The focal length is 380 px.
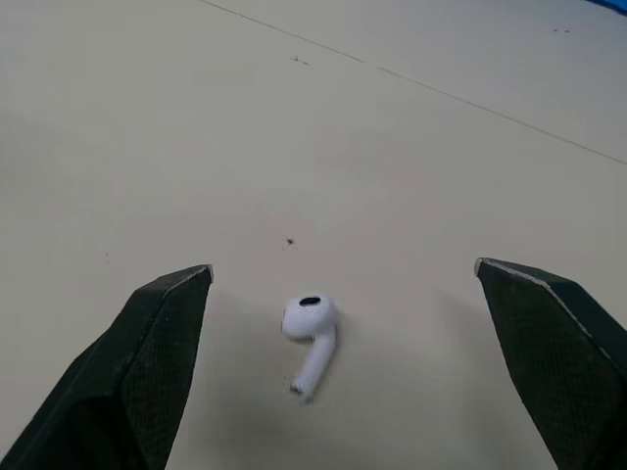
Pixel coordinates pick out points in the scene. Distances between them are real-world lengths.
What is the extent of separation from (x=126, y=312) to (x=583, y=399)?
0.263ft

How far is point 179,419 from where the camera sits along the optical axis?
7.8 centimetres

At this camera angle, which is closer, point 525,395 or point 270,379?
point 525,395

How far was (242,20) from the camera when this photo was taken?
27.0 centimetres

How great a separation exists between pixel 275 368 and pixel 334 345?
0.02 m

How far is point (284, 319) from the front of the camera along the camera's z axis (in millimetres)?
129

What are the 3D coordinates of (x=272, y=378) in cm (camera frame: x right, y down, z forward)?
(-1.3, 4.5, 12.2)

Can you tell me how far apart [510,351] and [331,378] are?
59 mm

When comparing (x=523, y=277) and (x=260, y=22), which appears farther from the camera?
(x=260, y=22)

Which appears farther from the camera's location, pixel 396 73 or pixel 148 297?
pixel 396 73

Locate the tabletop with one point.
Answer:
(391, 147)

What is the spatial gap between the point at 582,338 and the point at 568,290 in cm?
1.2

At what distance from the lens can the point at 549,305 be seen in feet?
0.24

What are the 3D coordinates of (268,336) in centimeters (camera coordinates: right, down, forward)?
(-1.6, 3.4, 13.1)

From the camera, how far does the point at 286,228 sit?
0.16 meters

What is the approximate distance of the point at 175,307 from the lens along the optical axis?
0.08 metres

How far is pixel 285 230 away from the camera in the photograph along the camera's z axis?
0.16 metres

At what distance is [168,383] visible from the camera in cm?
7.1
